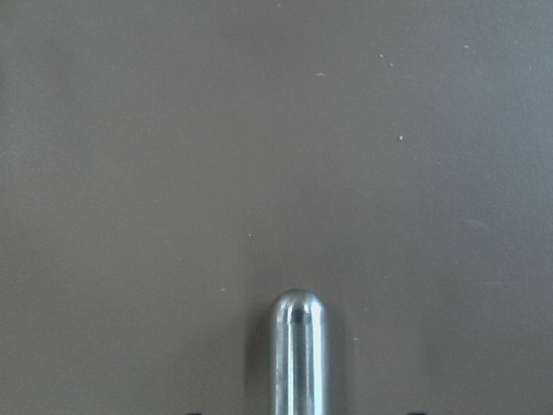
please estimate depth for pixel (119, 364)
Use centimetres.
Close to 17.2 centimetres.
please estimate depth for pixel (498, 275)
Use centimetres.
Close to 18.0 centimetres.
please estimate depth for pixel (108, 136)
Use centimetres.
Close to 18.7 centimetres.
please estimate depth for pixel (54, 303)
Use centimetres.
Close to 17.5 centimetres.
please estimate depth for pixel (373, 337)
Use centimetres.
Close to 17.5 centimetres.
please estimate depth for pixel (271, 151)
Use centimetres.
Close to 18.7 centimetres.
